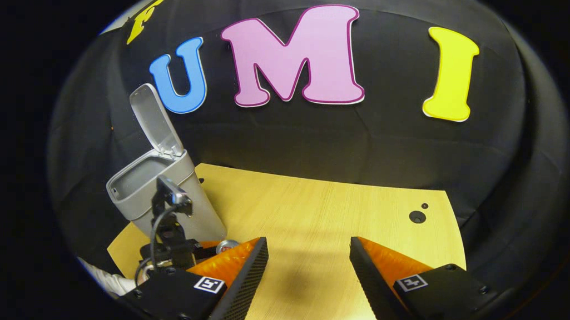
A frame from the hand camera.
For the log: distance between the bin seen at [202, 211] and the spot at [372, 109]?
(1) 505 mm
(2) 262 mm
(1)
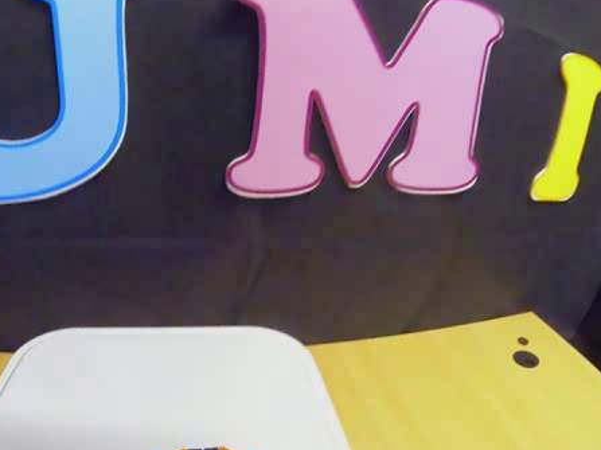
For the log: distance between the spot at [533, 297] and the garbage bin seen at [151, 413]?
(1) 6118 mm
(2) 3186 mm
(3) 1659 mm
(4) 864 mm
(4)
